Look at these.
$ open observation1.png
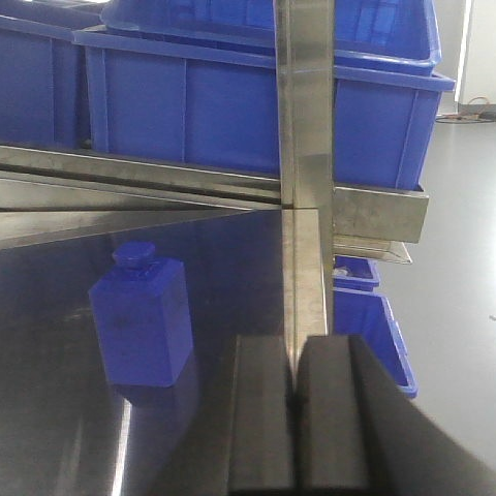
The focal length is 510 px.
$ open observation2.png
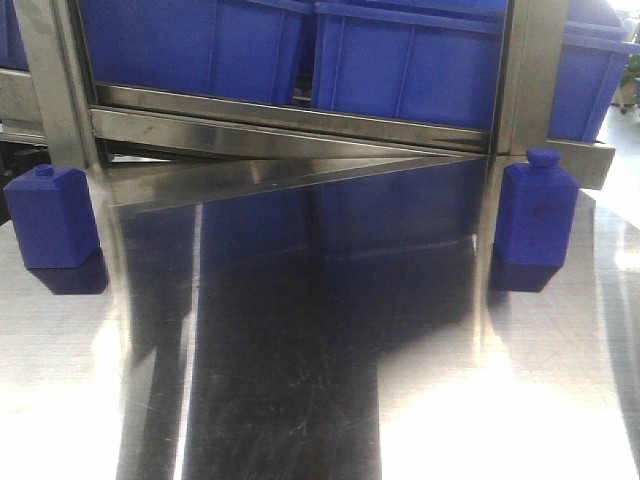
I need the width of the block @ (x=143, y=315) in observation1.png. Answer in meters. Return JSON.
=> {"result_m": 0.058}
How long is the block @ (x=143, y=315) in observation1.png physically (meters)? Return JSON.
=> {"result_m": 0.092}
